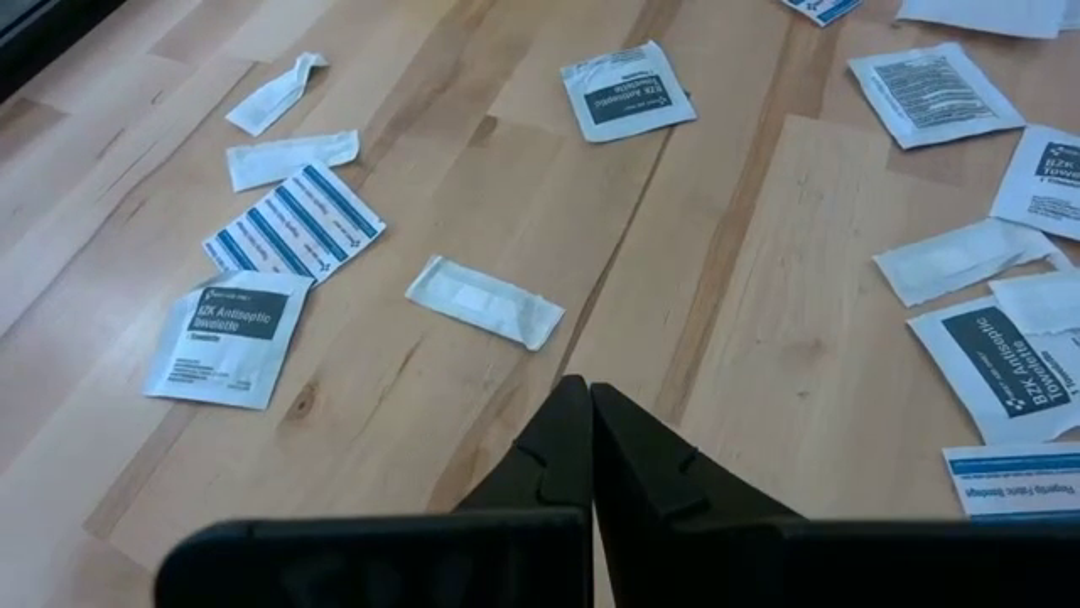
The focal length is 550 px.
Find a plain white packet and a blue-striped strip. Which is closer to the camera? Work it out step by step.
Plain white packet: pixel (451, 289), depth: about 21.5 cm
Blue-striped strip: pixel (316, 178), depth: about 24.9 cm
Compare the depths: 21.5 < 24.9
Closer: plain white packet
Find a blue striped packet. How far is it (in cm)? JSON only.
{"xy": [309, 227], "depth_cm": 23.7}
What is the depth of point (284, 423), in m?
0.195
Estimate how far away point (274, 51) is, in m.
0.302
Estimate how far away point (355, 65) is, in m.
0.289
